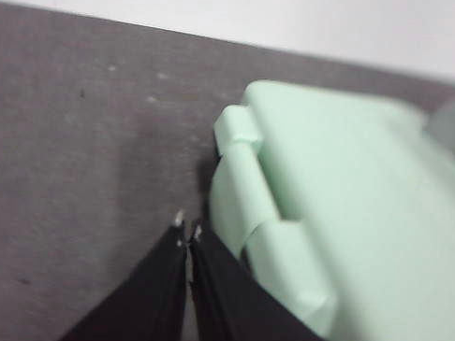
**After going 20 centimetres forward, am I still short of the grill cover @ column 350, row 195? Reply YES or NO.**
NO.

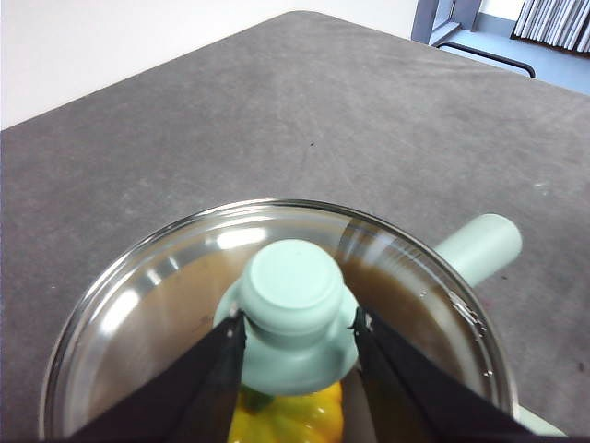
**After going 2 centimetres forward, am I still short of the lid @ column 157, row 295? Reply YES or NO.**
YES.

